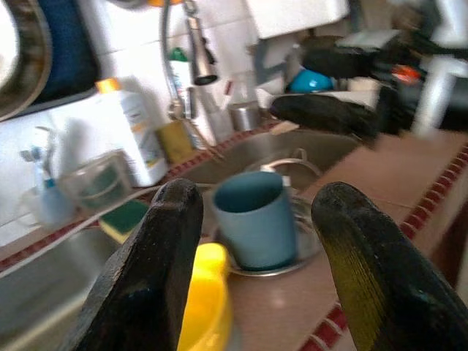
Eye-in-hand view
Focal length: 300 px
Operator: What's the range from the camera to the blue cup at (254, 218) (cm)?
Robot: about 27.5 cm
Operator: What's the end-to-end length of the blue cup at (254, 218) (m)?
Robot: about 0.110 m
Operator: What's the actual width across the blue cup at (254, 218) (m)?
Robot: about 0.076 m
